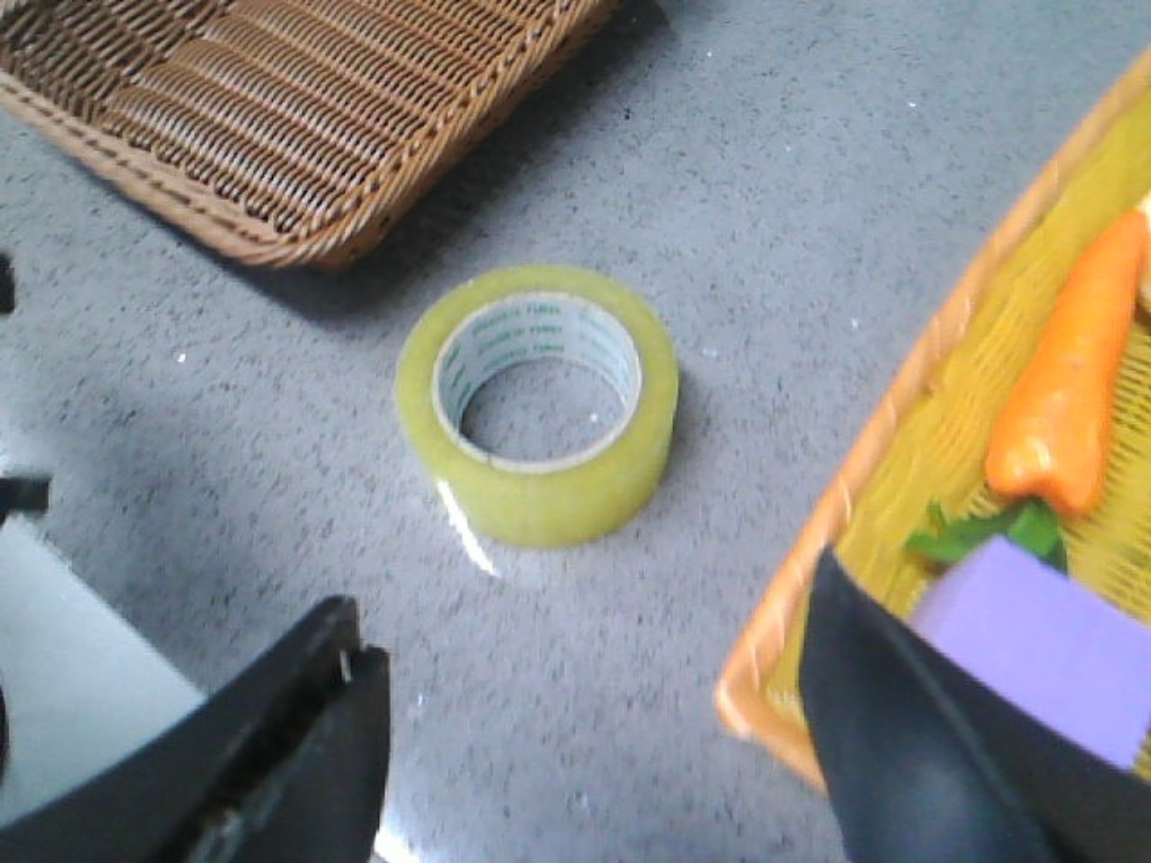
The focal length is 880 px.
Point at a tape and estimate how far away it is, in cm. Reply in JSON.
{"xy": [513, 315], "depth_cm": 37.0}
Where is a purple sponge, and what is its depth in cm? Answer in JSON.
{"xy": [1009, 619], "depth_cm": 26.6}
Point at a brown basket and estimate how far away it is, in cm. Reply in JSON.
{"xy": [277, 126], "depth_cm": 45.6}
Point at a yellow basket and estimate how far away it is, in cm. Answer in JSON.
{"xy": [918, 453], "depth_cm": 32.3}
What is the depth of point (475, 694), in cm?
33.3
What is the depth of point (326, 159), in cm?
44.3
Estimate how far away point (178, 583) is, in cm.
35.8
